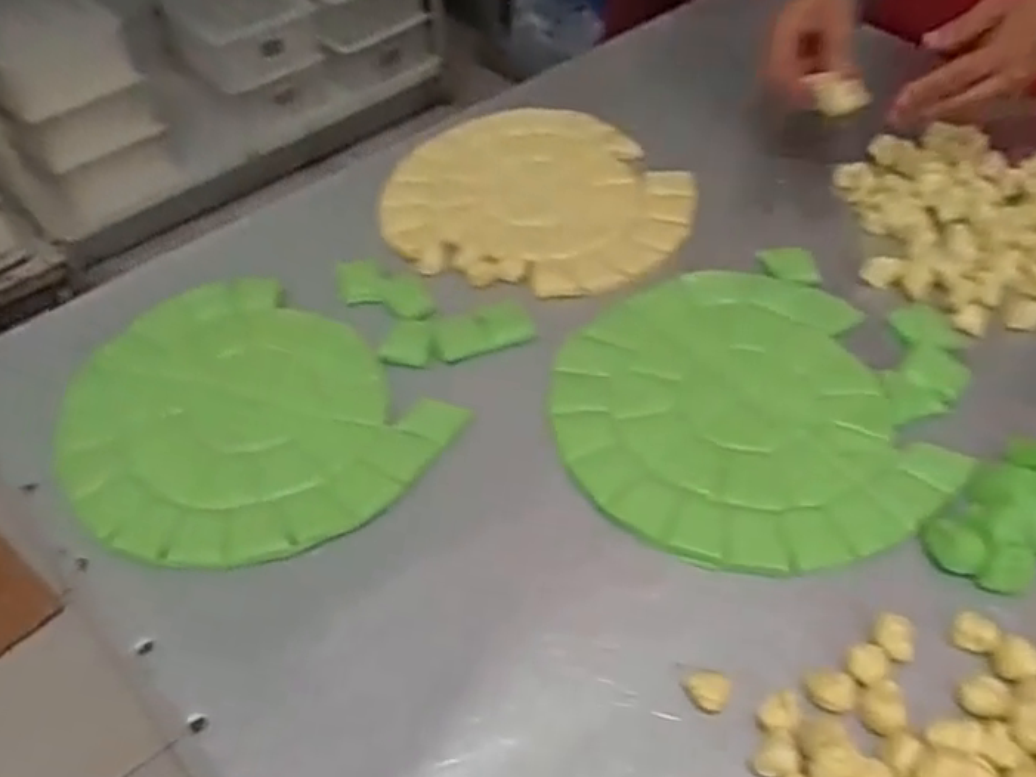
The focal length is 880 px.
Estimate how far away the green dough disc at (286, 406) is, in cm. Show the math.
Endpoints: (58, 416), (466, 416)
Real size ~ 33.3 cm
Size in the image = 466 - 58 = 408 px
Depth = focal length * real size / size in the image = 880 * 33.3 / 408 = 71.8 cm
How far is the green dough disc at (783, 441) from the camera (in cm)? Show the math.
Endpoints: (561, 459), (969, 459)
Real size ~ 32.6 cm
Size in the image = 969 - 561 = 408 px
Depth = focal length * real size / size in the image = 880 * 32.6 / 408 = 70.3 cm
